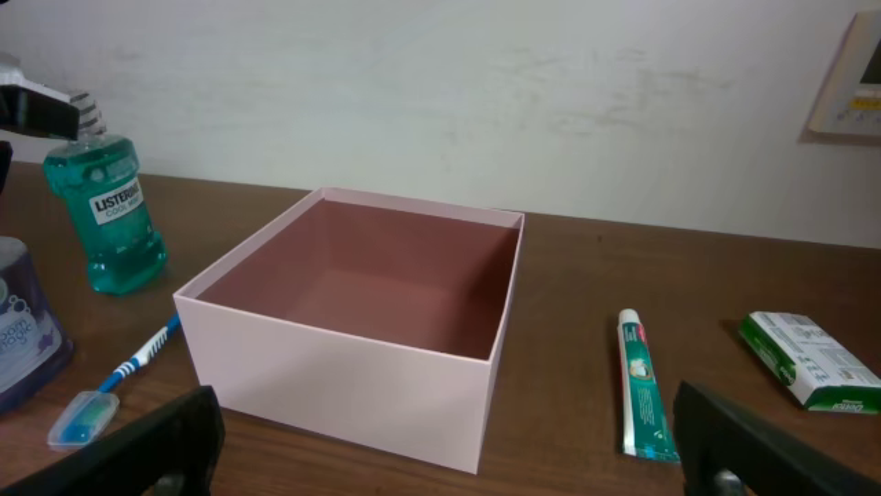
Operator: Scrolling through this picture from its lower end, which of the teal Listerine mouthwash bottle @ [90, 167] or the green packet @ [828, 378] do you come across first?
Robot: The green packet
Operator: Which side of the toothpaste tube @ [650, 445] needs a block so the green packet @ [828, 378] can't slide sideways into it, right or left, from the camera's view?
Robot: Right
Operator: Is the toothpaste tube @ [650, 445]'s pixel x-coordinate less than half the image width?
Robot: No
Operator: Would tapping the teal Listerine mouthwash bottle @ [90, 167] from the right move it closer to the middle of the image?
Robot: No
Operator: Suppose the green packet @ [828, 378] gets nudged to the right in the picture; would it end up more centred?
Robot: No
